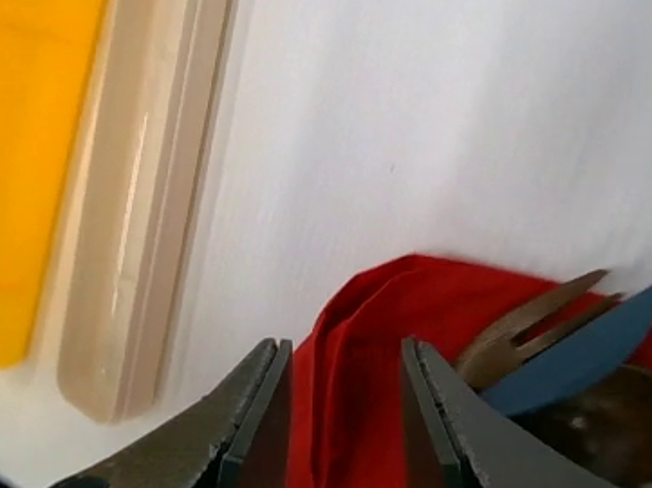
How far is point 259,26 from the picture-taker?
0.874ft

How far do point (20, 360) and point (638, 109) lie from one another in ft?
1.07

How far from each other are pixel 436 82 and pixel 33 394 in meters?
0.28

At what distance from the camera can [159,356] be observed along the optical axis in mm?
299

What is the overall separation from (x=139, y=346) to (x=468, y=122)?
0.523 feet

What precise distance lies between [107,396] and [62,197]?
10.8 cm

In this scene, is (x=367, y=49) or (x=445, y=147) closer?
(x=445, y=147)

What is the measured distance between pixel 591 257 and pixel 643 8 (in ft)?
0.21

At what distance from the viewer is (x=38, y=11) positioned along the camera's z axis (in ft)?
1.02

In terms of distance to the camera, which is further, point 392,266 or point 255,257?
point 255,257

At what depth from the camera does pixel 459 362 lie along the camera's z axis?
0.19m

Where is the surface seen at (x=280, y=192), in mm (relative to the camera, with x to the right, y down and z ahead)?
(-16, -18, 257)

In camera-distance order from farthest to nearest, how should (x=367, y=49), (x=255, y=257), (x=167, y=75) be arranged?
(x=167, y=75) → (x=255, y=257) → (x=367, y=49)

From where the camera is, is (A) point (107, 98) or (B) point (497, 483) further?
(A) point (107, 98)

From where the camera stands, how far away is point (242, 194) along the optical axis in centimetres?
27.0

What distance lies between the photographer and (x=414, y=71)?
0.22 meters

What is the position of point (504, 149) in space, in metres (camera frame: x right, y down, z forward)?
(0.051, -0.027, 0.199)

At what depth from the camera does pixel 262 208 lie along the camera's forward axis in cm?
26.3

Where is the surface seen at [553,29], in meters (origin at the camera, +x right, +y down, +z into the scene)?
(0.062, -0.058, 0.190)

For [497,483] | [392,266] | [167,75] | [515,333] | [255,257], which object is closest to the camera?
[497,483]

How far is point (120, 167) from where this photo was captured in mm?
305

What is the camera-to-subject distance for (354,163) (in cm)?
23.5

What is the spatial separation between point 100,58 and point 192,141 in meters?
0.09
